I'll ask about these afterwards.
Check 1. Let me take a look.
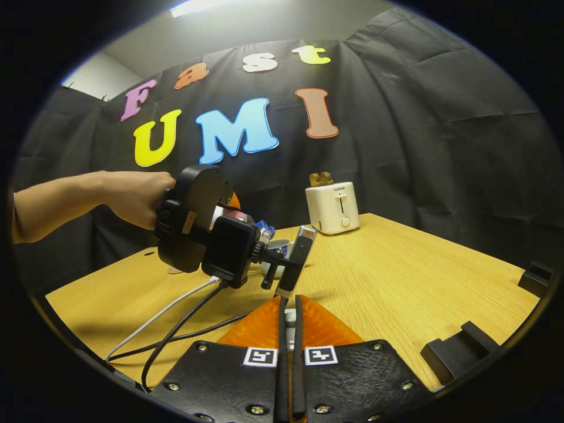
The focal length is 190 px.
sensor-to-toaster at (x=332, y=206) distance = 51.1 cm
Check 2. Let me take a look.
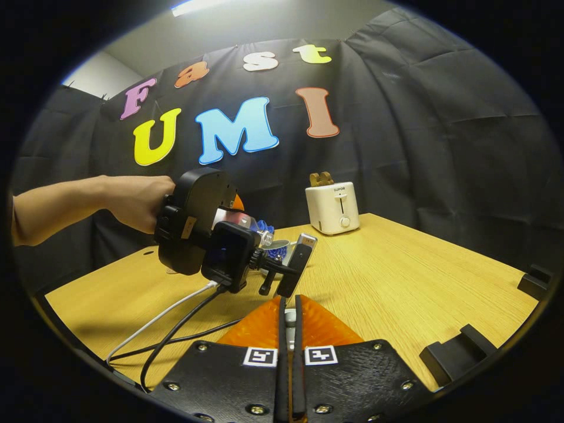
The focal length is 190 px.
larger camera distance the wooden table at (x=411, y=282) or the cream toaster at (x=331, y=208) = The cream toaster
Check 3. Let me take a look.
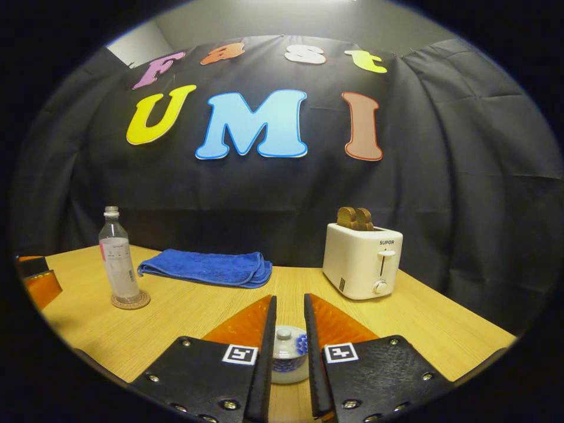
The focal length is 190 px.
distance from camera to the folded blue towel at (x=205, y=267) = 43.7 cm
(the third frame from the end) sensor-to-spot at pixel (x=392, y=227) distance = 46.5 cm
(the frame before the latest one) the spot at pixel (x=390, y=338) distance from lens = 11.2 cm
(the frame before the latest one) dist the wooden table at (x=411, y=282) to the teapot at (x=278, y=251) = 22.3 cm
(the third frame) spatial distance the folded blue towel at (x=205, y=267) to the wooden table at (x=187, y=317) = 20.3 cm
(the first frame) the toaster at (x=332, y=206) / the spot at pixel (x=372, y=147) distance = 43.2 cm
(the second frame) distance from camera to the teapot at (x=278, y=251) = 31.8 cm
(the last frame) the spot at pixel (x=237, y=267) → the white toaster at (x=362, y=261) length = 31.0 cm
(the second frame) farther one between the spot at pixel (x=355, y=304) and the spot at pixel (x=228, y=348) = The spot at pixel (x=355, y=304)
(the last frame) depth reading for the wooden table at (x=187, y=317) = 24.2 cm
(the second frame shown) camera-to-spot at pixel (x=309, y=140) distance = 72.7 cm
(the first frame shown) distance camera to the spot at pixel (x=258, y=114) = 71.9 cm
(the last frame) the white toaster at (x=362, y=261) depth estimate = 30.8 cm
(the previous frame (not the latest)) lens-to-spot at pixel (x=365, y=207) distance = 74.5 cm
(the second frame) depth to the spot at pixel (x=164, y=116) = 70.0 cm
